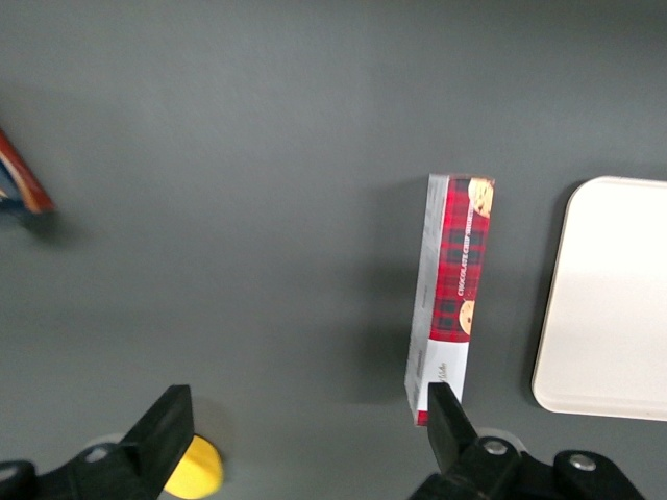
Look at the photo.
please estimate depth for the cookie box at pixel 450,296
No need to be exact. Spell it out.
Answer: Three hundred sixty-four millimetres.
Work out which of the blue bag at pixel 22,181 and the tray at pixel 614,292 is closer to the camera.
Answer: The blue bag.
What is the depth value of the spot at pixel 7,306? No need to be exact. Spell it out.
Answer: Four hundred forty-two millimetres.
